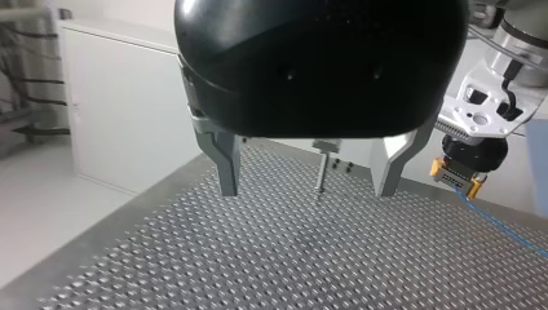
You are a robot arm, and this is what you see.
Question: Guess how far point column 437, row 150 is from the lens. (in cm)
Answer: 121.7

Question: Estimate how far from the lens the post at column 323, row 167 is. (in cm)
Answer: 70.7

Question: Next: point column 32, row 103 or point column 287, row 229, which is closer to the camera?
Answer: point column 287, row 229

